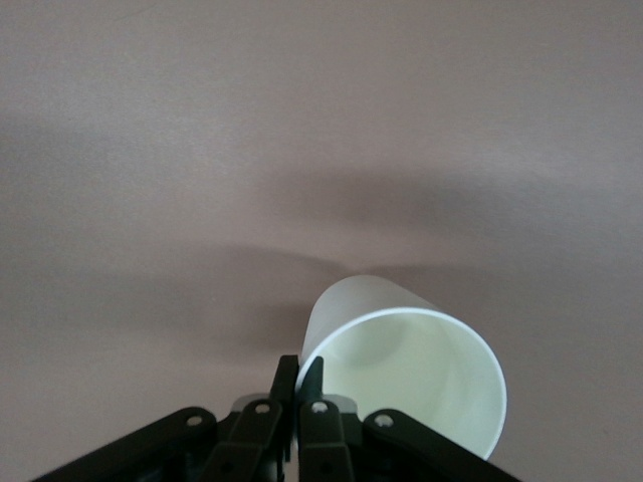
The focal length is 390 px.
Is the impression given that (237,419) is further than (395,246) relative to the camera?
No

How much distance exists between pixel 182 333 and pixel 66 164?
118 mm

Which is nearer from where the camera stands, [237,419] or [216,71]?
[237,419]

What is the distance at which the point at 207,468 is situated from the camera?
0.088 m

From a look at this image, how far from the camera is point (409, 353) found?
22.2cm

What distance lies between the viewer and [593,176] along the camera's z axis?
23.4 centimetres

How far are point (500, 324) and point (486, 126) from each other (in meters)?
0.125

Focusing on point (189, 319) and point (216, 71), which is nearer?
point (216, 71)

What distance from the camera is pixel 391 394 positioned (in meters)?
0.213

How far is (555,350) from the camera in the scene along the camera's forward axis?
0.255 metres

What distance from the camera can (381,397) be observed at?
214mm

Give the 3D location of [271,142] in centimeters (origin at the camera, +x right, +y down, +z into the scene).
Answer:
(-3.0, -5.9, 22.1)

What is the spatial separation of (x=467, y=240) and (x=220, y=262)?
0.150 meters

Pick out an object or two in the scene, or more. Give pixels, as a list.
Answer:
- cup (354, 299)

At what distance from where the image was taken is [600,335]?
25.5cm

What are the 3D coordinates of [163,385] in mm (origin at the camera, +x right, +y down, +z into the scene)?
(-103, 89, 247)

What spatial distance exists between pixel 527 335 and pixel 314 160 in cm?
17.8

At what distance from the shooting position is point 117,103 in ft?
0.699
